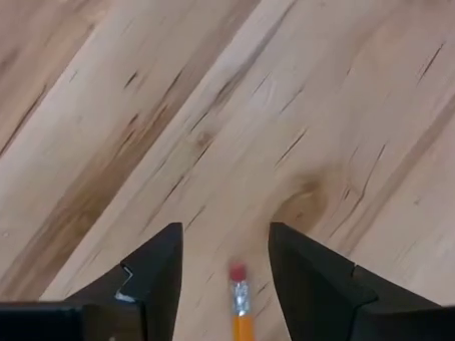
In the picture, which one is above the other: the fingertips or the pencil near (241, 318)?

the fingertips

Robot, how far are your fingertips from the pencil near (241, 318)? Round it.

2 inches

